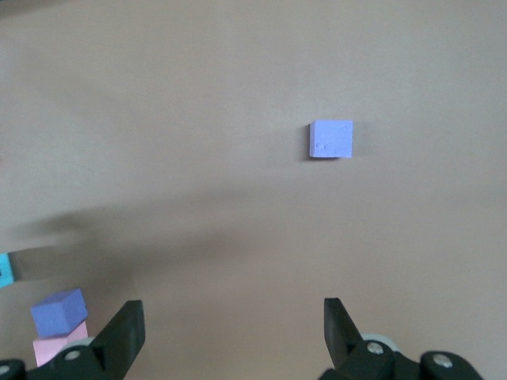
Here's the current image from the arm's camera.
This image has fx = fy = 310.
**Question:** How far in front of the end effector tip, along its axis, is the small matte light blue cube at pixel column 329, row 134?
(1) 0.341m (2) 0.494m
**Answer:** 1

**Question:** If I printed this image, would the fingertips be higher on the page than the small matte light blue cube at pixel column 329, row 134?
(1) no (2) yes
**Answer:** 1

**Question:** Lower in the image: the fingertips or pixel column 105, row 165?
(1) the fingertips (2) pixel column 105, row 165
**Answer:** 1

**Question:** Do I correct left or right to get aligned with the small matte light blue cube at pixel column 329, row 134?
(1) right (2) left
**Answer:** 1

